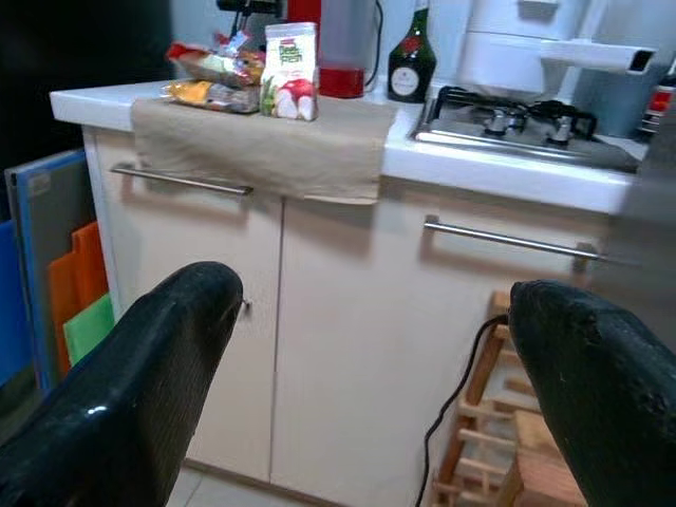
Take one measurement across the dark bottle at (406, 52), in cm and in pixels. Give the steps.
Real size: about 9.0 cm
Opposite edges: (391, 52), (435, 54)
Size in the image = sqrt((435 - 391)^2 + (54 - 52)^2) = 44 px
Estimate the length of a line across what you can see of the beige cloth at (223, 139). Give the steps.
Real size: about 32.8 cm
Opposite edges: (133, 131), (382, 155)
Size in the image = sqrt((382 - 133)^2 + (155 - 131)^2) = 250 px
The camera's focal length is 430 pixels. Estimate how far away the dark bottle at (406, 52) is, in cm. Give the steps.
Distance from the camera = focal length * real size / size in the image = 430 * 9.0 / 44 = 88.0 cm
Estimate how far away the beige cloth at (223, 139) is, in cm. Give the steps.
Distance from the camera = focal length * real size / size in the image = 430 * 32.8 / 250 = 56.4 cm
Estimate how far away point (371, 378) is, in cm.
65.8
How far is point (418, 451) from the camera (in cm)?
70.2
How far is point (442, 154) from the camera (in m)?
0.49
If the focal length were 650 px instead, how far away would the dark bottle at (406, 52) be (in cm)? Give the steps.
Distance from the camera = focal length * real size / size in the image = 650 * 9.0 / 44 = 133.0 cm
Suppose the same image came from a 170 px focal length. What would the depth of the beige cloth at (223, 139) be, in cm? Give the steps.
Distance from the camera = focal length * real size / size in the image = 170 * 32.8 / 250 = 22.3 cm
